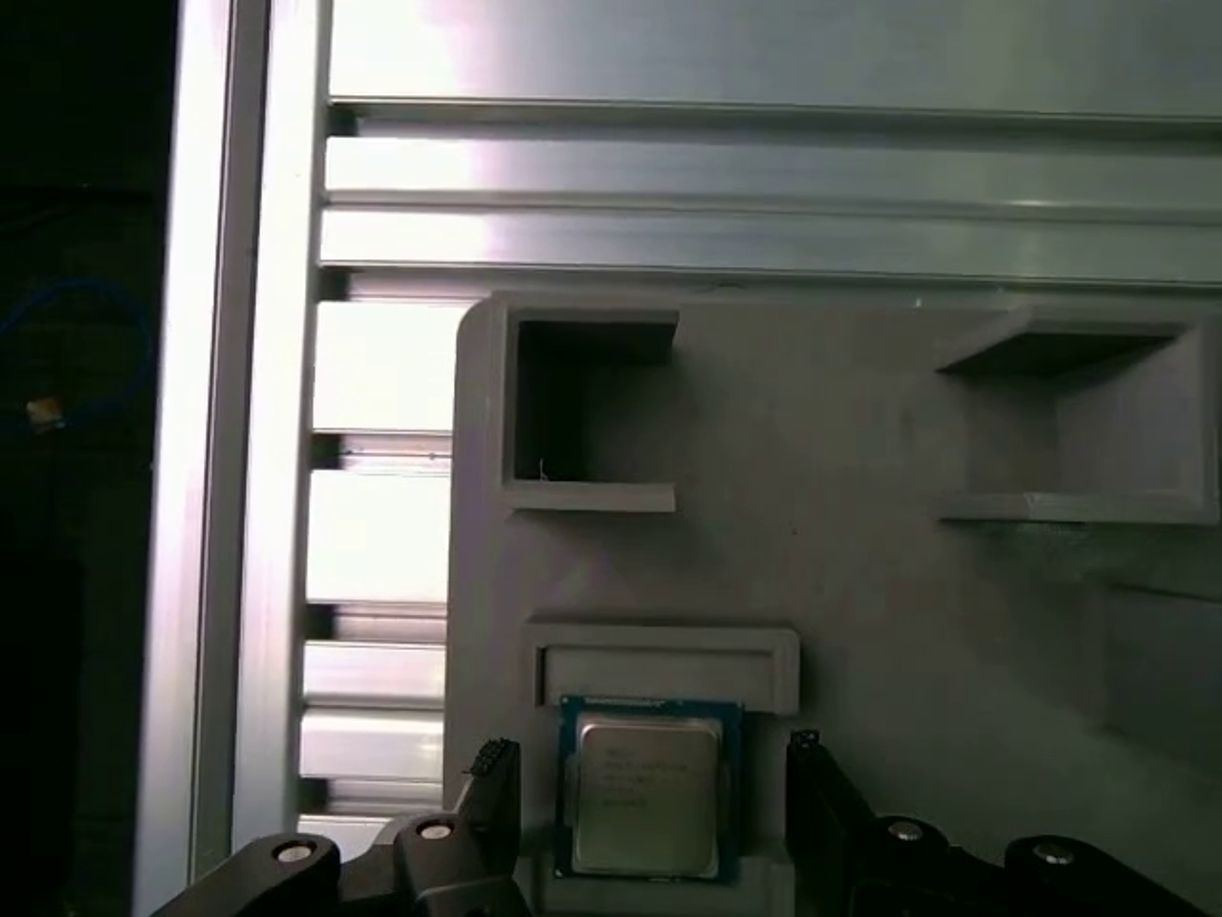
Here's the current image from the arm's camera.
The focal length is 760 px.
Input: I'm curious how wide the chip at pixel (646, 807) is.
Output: 0.036 m.
